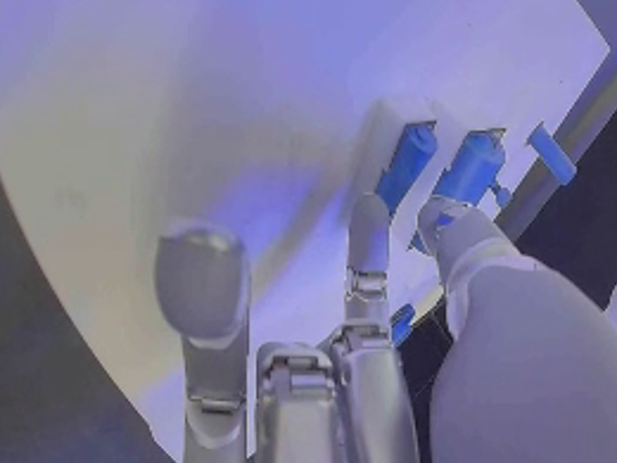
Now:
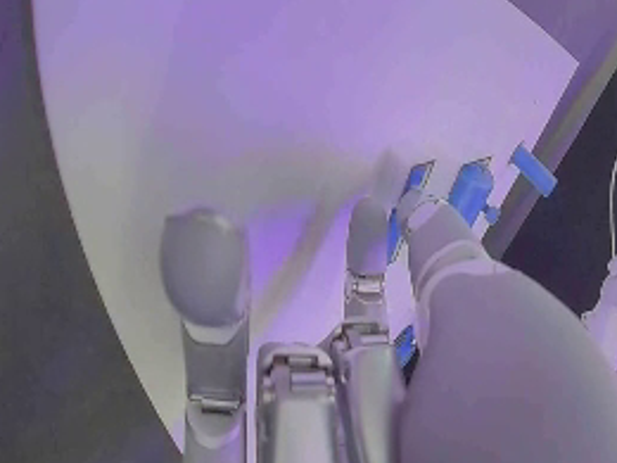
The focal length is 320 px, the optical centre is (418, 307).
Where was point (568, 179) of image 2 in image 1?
[588, 171]
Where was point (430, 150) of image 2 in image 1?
[432, 109]
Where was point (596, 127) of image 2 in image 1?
out of view
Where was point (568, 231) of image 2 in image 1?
[583, 227]
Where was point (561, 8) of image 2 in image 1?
out of view
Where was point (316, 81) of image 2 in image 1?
[281, 3]
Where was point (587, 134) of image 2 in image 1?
[612, 129]
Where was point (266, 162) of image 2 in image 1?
[218, 99]
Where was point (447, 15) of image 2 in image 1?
out of view
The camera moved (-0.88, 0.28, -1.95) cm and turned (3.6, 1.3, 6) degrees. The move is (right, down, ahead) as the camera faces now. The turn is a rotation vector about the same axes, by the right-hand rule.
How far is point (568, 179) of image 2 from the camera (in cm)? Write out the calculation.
Match in image 1: (588, 171)
Lens distortion: too large to triangulate
Depth by eye ≈ 67.9 cm
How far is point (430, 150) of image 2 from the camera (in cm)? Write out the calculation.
Match in image 1: (432, 109)
Lens distortion: too large to triangulate
Depth by eye ≈ 14.9 cm
